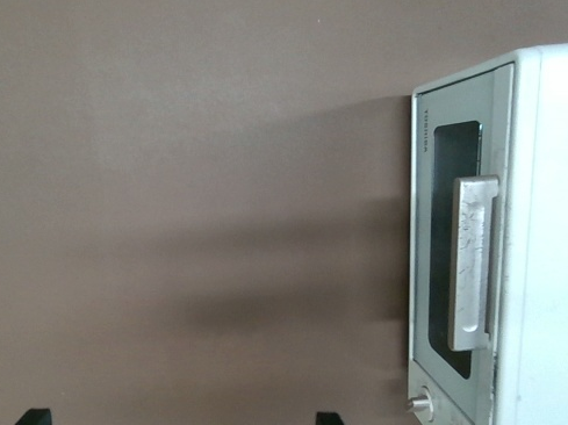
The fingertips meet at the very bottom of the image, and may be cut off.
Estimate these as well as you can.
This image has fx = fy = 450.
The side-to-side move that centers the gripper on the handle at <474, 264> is two hundred millimetres right.
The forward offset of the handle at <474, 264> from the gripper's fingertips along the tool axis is one hundred eighty-five millimetres.
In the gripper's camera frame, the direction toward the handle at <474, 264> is up.
